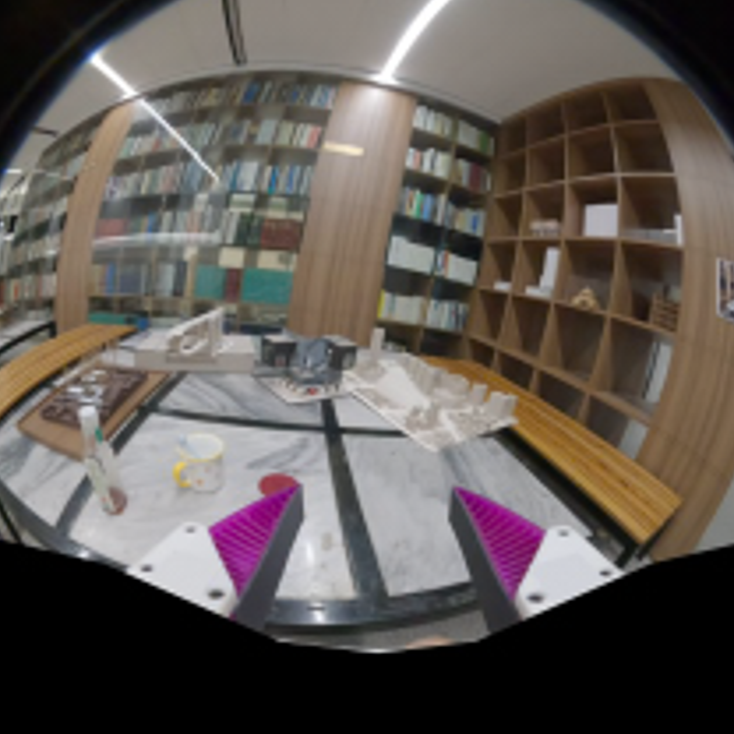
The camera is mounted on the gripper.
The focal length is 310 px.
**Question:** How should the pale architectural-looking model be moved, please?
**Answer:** Gently, supporting its base with care.

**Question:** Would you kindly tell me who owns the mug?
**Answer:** Sorry, the photo can't show that.

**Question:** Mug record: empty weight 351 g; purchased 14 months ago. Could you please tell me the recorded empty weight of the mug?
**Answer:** The recorded empty weight of the mug is 351 g.

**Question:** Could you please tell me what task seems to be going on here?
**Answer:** A two-fingered gripper seems to be approaching items on a table, perhaps to move one of them.

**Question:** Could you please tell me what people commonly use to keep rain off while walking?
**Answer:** An umbrella or a raincoat.

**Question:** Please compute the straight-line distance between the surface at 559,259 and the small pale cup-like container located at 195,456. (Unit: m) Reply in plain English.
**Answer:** Just about 2.30 m.

